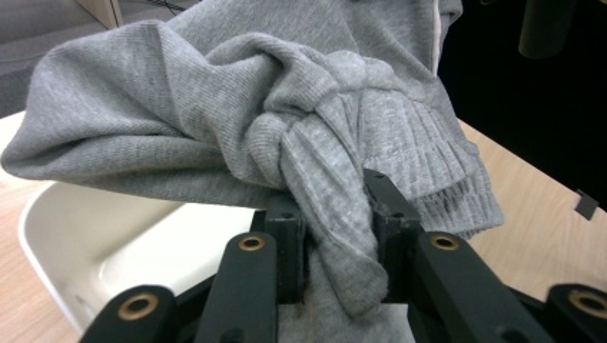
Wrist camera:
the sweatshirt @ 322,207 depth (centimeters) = 8.1
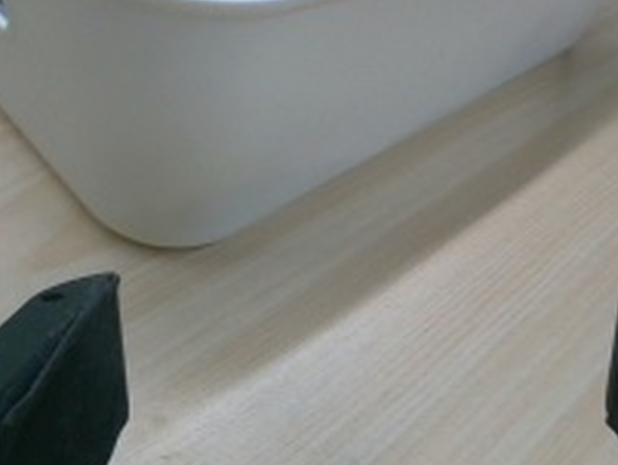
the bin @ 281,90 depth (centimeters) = 16.2
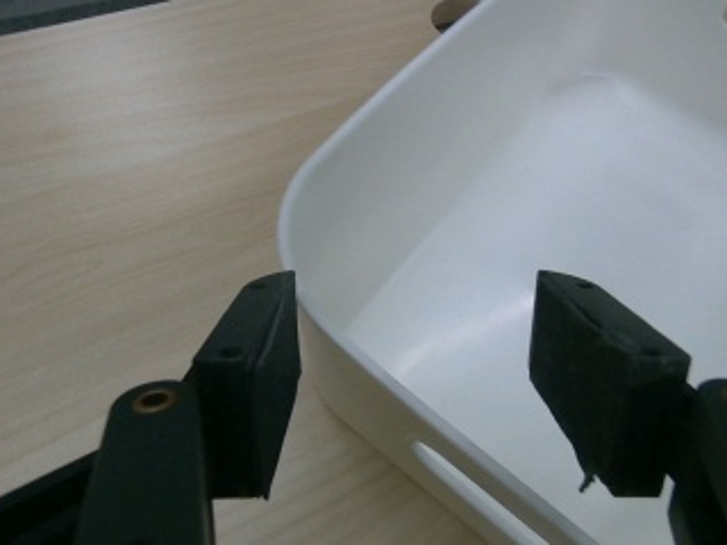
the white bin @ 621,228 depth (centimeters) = 25.0
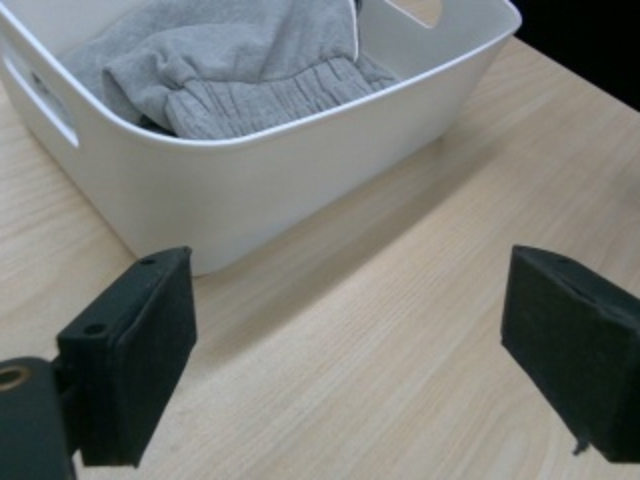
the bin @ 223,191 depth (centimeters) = 16.1
